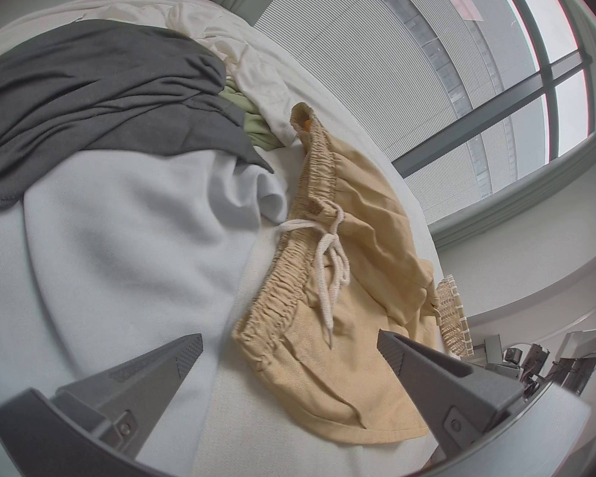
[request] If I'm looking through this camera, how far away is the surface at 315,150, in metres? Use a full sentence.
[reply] From the lens, the surface at 315,150 is about 0.191 m away.
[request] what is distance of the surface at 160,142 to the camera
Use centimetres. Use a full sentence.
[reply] The distance from the camera to the surface at 160,142 is 8.7 cm.
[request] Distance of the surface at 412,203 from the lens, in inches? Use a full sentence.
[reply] The estimated depth of the surface at 412,203 from the camera is 39.2 in.
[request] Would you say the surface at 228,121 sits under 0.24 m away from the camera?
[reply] Yes.
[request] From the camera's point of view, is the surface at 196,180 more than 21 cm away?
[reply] No.
